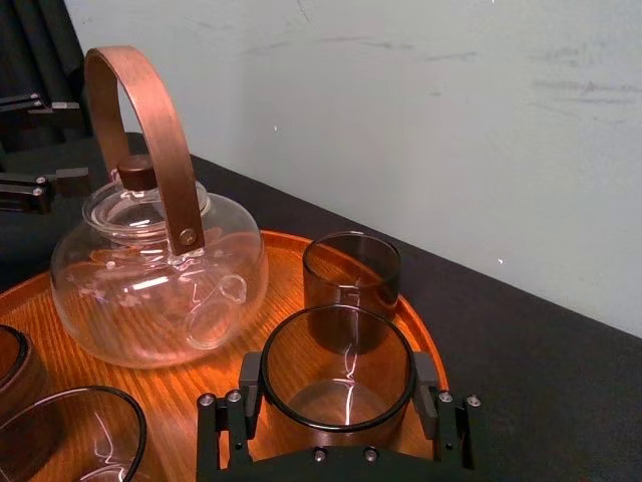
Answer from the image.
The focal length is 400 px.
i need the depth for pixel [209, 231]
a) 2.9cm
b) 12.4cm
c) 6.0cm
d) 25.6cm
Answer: d
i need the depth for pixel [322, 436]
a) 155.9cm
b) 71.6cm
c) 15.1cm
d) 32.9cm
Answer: c
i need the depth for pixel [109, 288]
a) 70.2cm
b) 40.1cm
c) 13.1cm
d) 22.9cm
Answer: d
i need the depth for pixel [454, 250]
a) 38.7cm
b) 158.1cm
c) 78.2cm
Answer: a
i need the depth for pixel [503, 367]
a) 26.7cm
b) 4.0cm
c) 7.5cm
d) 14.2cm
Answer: a
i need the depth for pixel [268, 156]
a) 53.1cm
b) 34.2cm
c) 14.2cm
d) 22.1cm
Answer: a
